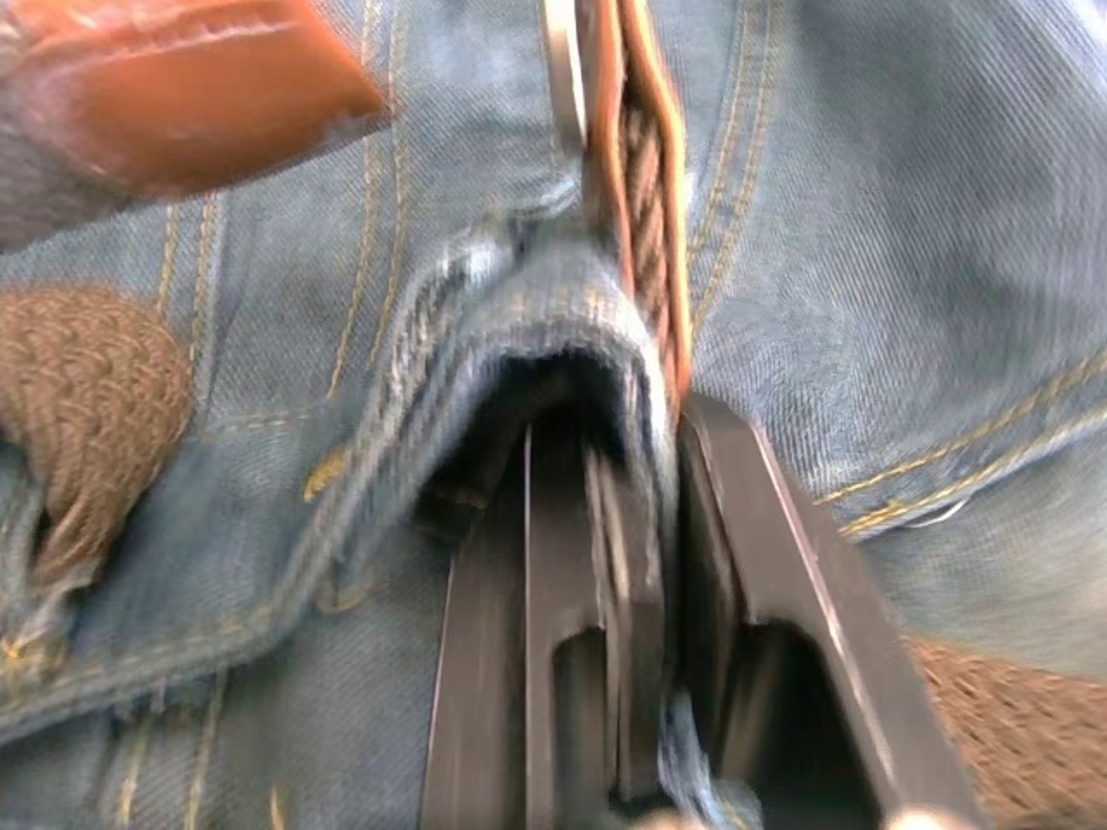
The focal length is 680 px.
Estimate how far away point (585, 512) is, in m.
0.064
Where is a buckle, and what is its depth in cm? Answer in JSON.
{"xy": [575, 630], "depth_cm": 5.7}
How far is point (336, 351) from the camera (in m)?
0.110
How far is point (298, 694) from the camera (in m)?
0.080
